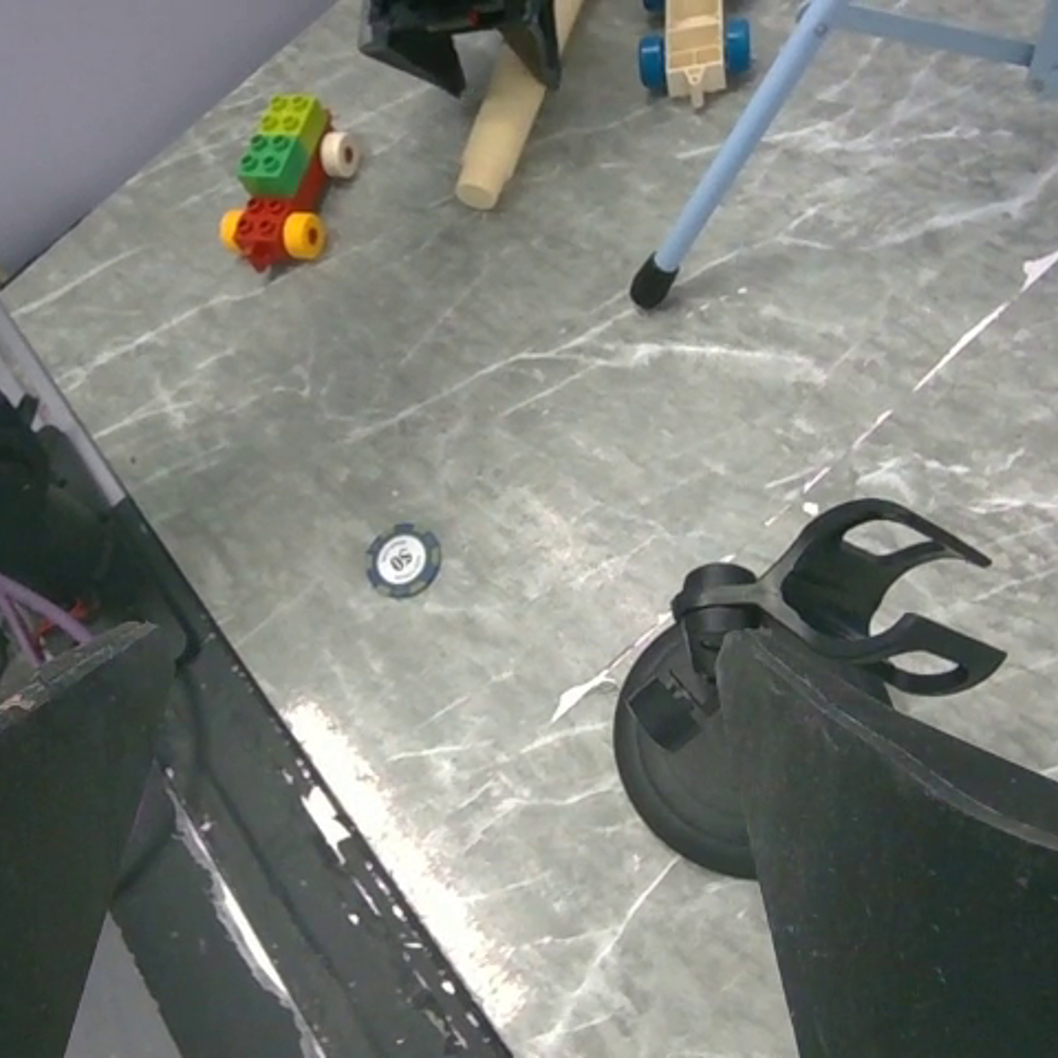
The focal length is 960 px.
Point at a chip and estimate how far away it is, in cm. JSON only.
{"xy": [406, 552], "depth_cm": 49.1}
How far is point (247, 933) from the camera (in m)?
0.435
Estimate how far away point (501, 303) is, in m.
0.538
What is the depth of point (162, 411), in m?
0.585
